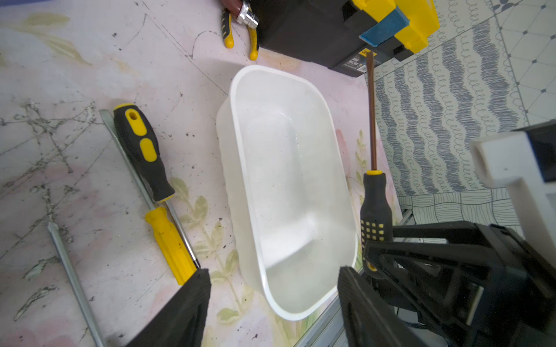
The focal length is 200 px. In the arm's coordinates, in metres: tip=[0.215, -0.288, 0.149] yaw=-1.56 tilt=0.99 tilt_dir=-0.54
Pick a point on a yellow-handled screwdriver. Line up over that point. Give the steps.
Yellow-handled screwdriver: pixel (170, 243)
Where the gripper would land: (191, 259)
Error right in the picture ≈ -0.024 m
Error up in the picture ≈ 0.014 m
Picture right, in the arm's axes = (cos(yaw), sin(yaw)) = (cos(-1.56), sin(-1.56)) = (0.011, -1.000)
Picture up, in the arm's axes = (-sin(yaw), cos(yaw)) = (1.000, 0.011)
Move = error right * picture right + error up * picture up = -0.024 * (0.011, -1.000) + 0.014 * (1.000, 0.011) = (0.014, 0.024) m
New position = tip + move = (0.215, -0.288) + (0.014, 0.024) = (0.229, -0.264) m
Length of the move = sqrt(0.014^2 + 0.024^2) = 0.028 m
Lined up to begin with (within 0.02 m)? 0.028 >= 0.02, so no
